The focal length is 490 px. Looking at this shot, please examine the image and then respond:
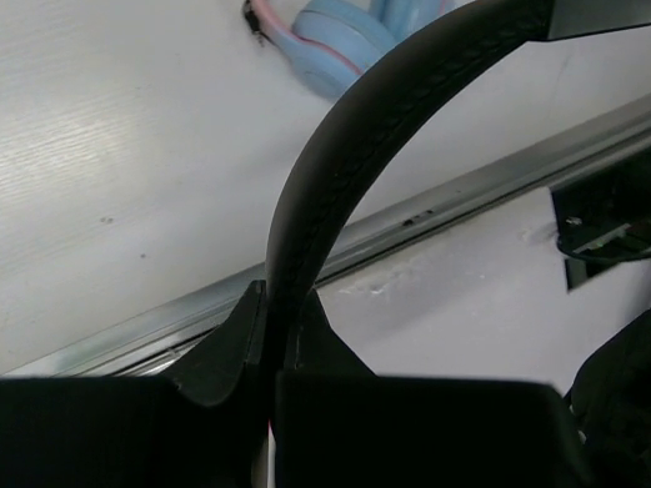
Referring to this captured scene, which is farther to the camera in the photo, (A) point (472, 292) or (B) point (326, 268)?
(A) point (472, 292)

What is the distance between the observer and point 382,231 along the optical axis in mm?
473

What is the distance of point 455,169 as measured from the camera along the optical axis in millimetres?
490

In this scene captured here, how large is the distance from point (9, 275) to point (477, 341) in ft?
1.44

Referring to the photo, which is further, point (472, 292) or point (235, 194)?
point (472, 292)

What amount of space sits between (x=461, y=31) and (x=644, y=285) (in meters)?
0.61

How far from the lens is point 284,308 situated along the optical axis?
11.2 cm

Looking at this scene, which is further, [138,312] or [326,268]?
[326,268]

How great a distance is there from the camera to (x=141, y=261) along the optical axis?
399 mm

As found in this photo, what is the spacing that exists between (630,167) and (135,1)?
0.53 m

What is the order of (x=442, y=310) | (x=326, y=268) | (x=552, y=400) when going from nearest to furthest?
1. (x=552, y=400)
2. (x=326, y=268)
3. (x=442, y=310)

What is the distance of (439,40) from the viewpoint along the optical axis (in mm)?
103

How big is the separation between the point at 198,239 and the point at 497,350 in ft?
1.11

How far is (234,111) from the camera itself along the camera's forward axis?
1.334ft

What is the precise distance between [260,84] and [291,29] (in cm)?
5.3

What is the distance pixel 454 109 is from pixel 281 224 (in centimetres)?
40.9

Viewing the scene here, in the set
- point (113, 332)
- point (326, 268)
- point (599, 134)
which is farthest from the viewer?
point (599, 134)

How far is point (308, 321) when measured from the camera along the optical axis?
0.363 ft

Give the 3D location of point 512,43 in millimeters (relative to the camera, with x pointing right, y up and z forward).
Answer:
(38, 41, 101)

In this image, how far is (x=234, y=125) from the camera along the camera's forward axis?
0.41 meters

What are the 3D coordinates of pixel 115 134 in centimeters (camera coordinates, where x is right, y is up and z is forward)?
(-16.5, 8.7, 37.8)

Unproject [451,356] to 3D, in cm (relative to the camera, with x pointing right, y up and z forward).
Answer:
(13.0, -11.6, 51.2)

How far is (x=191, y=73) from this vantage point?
391 mm
